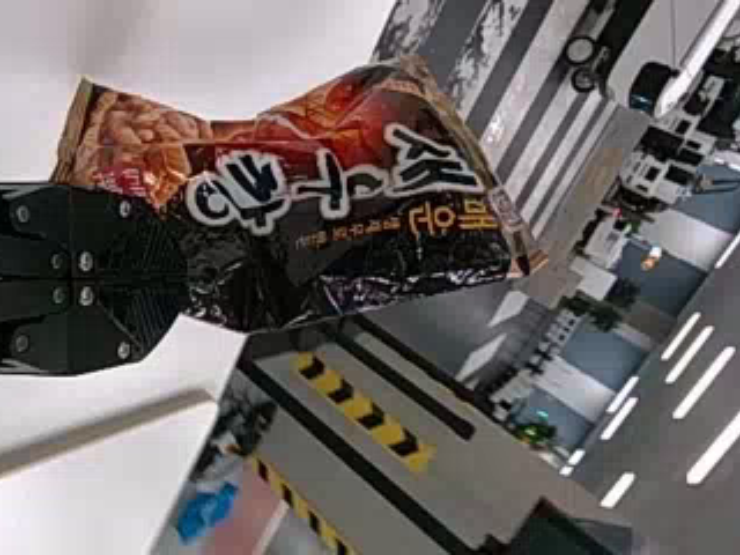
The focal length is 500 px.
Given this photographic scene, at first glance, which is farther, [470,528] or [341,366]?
[341,366]

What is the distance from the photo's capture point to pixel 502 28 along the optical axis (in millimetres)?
2375

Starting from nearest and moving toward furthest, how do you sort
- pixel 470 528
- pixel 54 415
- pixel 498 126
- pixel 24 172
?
pixel 24 172 → pixel 54 415 → pixel 470 528 → pixel 498 126

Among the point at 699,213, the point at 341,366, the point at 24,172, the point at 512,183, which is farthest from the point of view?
the point at 699,213

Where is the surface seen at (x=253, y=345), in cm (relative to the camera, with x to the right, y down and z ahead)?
(-49.5, 28.7, 209.6)

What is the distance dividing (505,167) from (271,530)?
9.326 ft

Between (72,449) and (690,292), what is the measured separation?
13.119 metres

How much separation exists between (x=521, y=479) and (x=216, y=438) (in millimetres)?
1432

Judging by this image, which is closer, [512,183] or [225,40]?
[225,40]

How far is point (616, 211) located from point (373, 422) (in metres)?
7.331

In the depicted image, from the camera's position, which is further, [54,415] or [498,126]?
[498,126]

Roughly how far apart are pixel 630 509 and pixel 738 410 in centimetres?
195.5

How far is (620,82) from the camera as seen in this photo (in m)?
3.170

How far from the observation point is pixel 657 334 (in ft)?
37.956

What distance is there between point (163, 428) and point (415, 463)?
1850mm

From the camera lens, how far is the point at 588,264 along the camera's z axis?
9828 millimetres

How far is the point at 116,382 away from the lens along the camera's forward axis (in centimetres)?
42.7

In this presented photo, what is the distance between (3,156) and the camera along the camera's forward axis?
0.859 feet

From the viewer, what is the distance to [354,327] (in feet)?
9.105

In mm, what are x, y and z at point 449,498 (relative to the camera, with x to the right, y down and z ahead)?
(328, 920, 2109)

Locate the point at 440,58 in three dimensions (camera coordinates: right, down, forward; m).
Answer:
(0.286, -0.901, 2.075)

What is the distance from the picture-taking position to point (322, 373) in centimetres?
241.6

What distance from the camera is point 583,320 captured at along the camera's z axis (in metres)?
12.286
